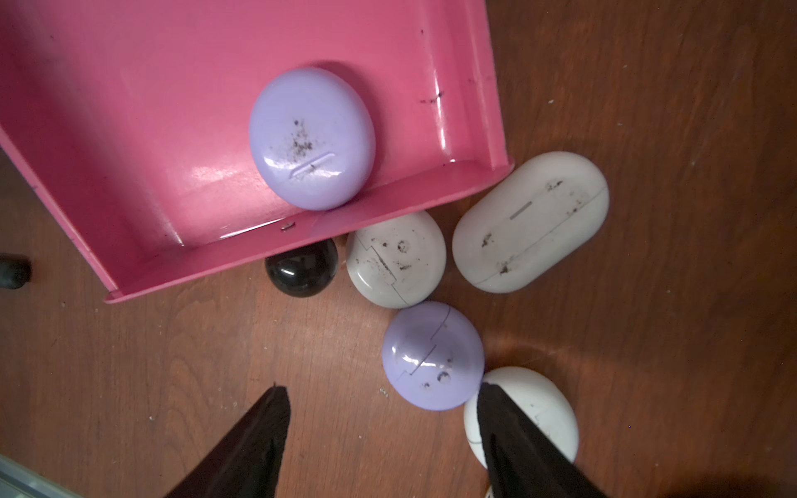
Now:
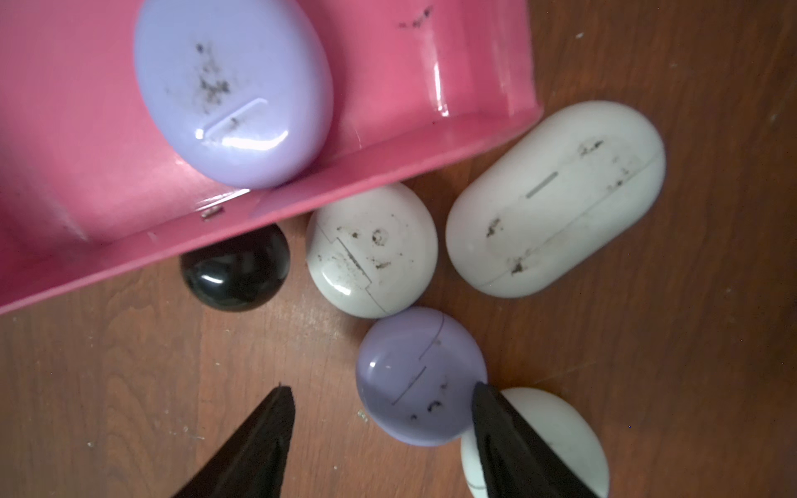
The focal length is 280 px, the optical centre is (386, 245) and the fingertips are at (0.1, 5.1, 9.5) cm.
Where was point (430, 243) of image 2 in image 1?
[440, 252]
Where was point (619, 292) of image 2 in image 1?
[587, 292]
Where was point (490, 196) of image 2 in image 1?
[484, 218]
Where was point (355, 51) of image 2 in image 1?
[389, 117]
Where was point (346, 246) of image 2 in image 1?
[378, 253]
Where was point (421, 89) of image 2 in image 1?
[435, 142]
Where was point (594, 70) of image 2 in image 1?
[562, 126]
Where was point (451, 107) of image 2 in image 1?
[456, 155]
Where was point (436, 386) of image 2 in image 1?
[444, 360]
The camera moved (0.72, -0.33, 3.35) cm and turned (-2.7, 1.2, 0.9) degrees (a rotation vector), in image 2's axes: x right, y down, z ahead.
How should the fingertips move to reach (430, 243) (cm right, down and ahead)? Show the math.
In image 1: (440, 252)
Lens distortion: small
Corrected for the turn = (440, 252) rotated by (2.7, -1.2, -0.9) degrees = (434, 238)
Disparity in y = 238 − 243 = -5 px, too small to triangulate
Depth by eye ≈ 9.4 cm
Right of the camera = (x − centre x) × depth / focal length = (430 − 386) × 9.4 / 280 = 1.5 cm
Down from the camera = (y − centre y) × depth / focal length = (243 − 245) × 9.4 / 280 = -0.1 cm
From the fingertips = (right, down, depth) − fingertips = (1.5, -0.1, 9.4) − (0.1, 5.1, 9.5) = (1.4, -5.2, -0.1) cm
Between the fingers? no
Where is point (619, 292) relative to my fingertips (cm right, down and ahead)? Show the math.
In image 1: (587, 292)
Lens distortion: small
Corrected for the turn = (587, 292) rotated by (2.7, -1.2, -0.9) degrees = (578, 275)
Disparity in x = 578 − 619 = -41 px
Pixels from centre = 578 − 386 = 192 px
Depth = (focal length × move right − pixels from centre × move ahead) / disparity = (280 × 0.72 − 192 × 3.35) / (-41) = (201.6 − 643.2) / (-41) = -441.6 / (-41) = 10.8 cm
Right of the camera ≈ 9.1 cm
Down from the camera ≈ 1.7 cm
From the fingertips = (right, down, depth) − fingertips = (9.1, 1.7, 10.8) − (0.1, 5.1, 9.5) = (9.0, -3.4, 1.3) cm
Between the fingers? no
